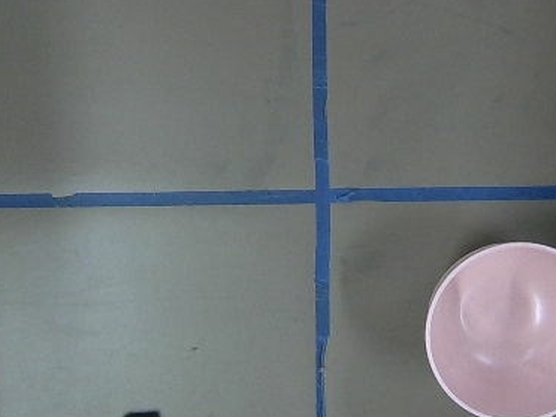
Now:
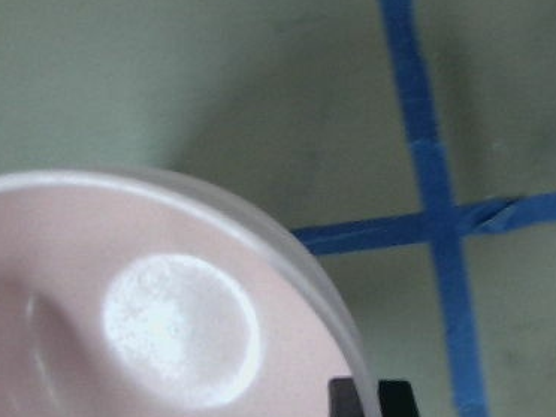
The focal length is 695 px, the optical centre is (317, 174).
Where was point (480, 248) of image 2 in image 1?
[339, 209]
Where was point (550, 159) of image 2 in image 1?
[372, 173]
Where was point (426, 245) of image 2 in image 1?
[316, 205]
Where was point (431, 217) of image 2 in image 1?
[320, 192]
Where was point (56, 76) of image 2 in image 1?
[157, 104]
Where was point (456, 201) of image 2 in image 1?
[331, 186]
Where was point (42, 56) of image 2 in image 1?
[153, 93]
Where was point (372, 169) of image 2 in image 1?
[298, 168]
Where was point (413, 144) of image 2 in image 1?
[317, 159]
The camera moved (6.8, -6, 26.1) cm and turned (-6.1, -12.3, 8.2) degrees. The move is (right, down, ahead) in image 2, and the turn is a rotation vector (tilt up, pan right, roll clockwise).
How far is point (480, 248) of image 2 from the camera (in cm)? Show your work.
Same point in image 1: (339, 209)
Lens distortion: small
With the camera's turn undone = (339, 209) rotated by (6.1, 12.3, -8.2) degrees = (491, 120)
Disparity in y = 120 − 248 = -128 px
Pixels from centre = 120 − 174 = -54 px
Depth = (focal length × move down − pixels from centre × move ahead) ÷ disparity = (695 × (-6) − (-54) × 26.1) ÷ (-128) = (-4170 − (-1409.4)) ÷ (-128) = -2760.6 ÷ (-128) = 21.6 cm
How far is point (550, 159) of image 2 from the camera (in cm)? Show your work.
Same point in image 1: (372, 173)
Lens distortion: small
With the camera's turn undone = (372, 173) rotated by (6.1, 12.3, -8.2) degrees = (521, 78)
Disparity in y = 78 − 159 = -81 px
Pixels from centre = 78 − 174 = -96 px
Depth = (focal length × move down − pixels from centre × move ahead) ÷ disparity = (695 × (-6) − (-96) × 26.1) ÷ (-81) = (-4170 − (-2505.6)) ÷ (-81) = -1664.4 ÷ (-81) = 20.5 cm
